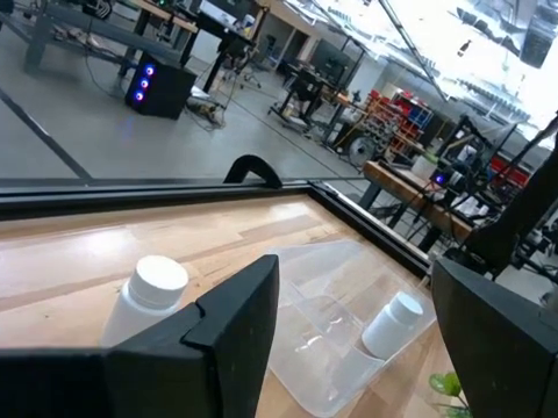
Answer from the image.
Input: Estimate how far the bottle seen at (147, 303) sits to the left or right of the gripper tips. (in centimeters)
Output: left by 13.1 cm
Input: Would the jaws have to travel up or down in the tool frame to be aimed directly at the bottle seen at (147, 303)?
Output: down
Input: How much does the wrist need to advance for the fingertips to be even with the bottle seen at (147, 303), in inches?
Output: 4.6 in
